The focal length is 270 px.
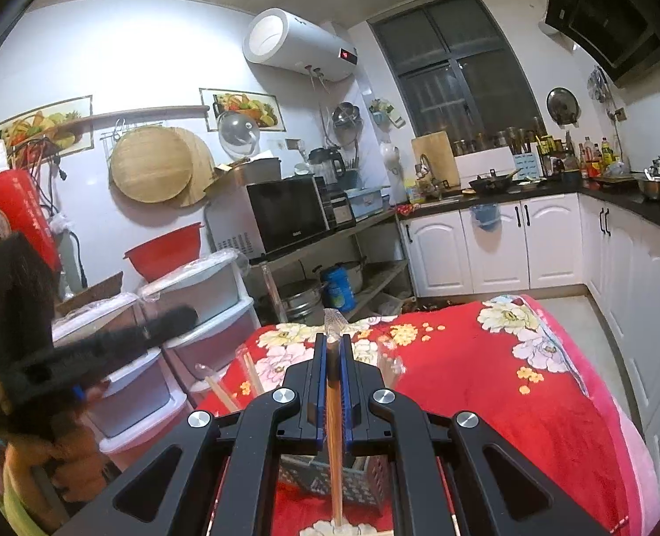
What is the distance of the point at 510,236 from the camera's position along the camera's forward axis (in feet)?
4.581

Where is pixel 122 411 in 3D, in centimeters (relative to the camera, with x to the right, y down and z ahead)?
(-57.8, 39.0, 50.5)

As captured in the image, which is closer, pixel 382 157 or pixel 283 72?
pixel 283 72

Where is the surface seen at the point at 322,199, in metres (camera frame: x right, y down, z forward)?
(-0.033, -0.318, 1.221)

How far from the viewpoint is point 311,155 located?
4.383 feet

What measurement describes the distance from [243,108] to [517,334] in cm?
163.8

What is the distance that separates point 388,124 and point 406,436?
2.452 metres

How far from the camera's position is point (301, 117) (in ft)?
5.591

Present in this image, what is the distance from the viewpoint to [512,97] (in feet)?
4.863

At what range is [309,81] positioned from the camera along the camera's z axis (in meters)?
1.775

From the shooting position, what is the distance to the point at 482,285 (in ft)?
5.312

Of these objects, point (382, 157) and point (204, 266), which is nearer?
point (204, 266)

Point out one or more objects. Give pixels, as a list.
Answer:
- brown chopstick (333, 418)
- mesh utensil holder (370, 480)

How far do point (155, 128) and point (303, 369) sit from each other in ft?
4.198

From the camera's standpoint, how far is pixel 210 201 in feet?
3.509

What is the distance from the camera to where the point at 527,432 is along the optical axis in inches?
8.91

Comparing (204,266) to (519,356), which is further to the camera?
(204,266)

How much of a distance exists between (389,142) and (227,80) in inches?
55.68
